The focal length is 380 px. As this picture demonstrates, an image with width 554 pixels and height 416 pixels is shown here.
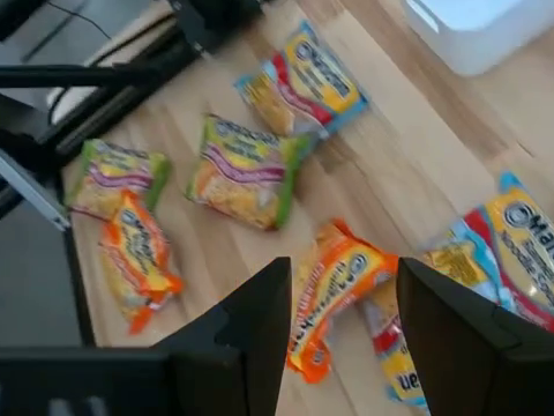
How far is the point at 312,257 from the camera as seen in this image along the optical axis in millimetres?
352

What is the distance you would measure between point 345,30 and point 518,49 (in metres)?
0.199

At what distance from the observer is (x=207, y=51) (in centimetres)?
54.3

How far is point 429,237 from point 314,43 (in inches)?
10.14

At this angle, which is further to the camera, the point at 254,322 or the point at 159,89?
the point at 159,89

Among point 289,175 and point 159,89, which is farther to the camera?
point 159,89

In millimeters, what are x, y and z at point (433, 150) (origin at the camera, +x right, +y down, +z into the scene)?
(158, -58, 364)

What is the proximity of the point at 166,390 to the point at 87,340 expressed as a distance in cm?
53.9

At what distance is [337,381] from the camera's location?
34.1cm

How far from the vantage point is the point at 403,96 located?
1.303 ft

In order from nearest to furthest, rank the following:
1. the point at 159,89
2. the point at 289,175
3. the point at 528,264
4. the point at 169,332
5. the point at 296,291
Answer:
the point at 528,264 → the point at 296,291 → the point at 289,175 → the point at 169,332 → the point at 159,89

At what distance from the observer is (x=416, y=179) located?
1.193 ft

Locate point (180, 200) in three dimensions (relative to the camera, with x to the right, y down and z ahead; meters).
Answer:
(-0.124, -0.010, 0.498)

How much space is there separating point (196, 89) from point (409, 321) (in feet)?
1.707

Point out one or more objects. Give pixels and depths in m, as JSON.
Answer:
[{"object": "blue packet", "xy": [543, 272], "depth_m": 0.265}]

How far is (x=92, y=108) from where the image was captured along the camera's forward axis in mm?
612

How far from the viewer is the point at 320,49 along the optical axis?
42.7 cm

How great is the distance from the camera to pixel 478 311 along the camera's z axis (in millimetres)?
68
